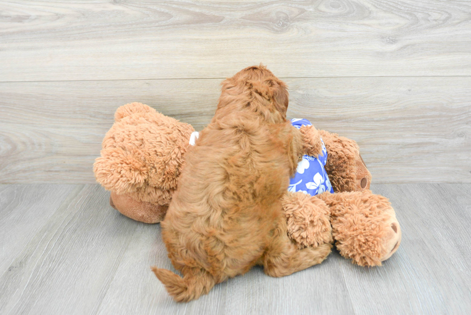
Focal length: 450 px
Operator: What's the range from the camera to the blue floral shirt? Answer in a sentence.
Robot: The blue floral shirt appears at a camera distance of 0.576 metres.
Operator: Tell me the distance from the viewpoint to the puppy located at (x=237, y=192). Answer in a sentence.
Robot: In this image, the depth of the puppy located at (x=237, y=192) is roughly 0.489 metres.
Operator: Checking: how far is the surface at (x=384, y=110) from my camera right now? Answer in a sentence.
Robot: The surface at (x=384, y=110) has a depth from the camera of 0.682 metres.
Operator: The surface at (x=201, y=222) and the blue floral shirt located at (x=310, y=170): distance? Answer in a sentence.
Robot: Taking depth into account, the surface at (x=201, y=222) and the blue floral shirt located at (x=310, y=170) are 0.168 metres apart.
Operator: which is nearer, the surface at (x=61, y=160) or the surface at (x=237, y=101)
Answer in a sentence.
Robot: For the surface at (x=61, y=160) versus the surface at (x=237, y=101), closer to the camera is the surface at (x=237, y=101).
